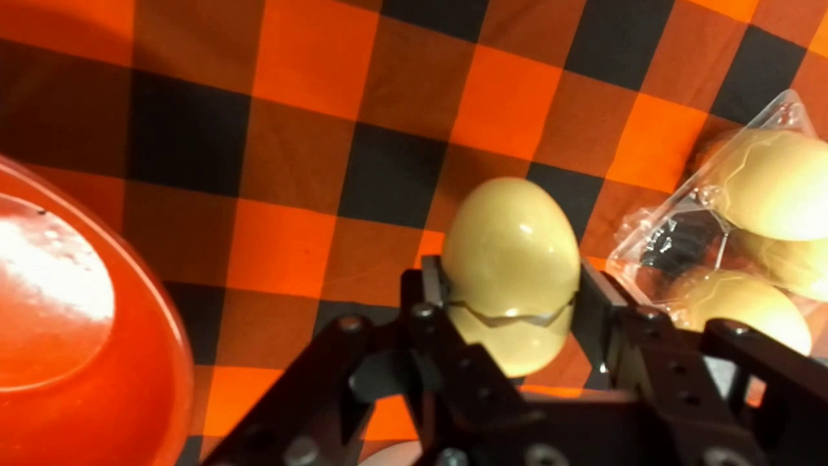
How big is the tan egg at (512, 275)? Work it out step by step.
Physical size ≈ 6.6 cm
Endpoints: (499, 178), (526, 375)
Apparent size = sqrt((526 - 499)^2 + (375 - 178)^2) = 199 px
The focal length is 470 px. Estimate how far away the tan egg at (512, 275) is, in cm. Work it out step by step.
Depth = focal length * physical size / apparent size = 470 * 6.6 / 199 = 15.6 cm
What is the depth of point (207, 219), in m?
0.188
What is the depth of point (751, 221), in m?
0.203
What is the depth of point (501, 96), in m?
0.199
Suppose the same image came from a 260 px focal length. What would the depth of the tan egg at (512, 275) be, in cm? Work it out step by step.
Depth = focal length * physical size / apparent size = 260 * 6.6 / 199 = 8.6 cm
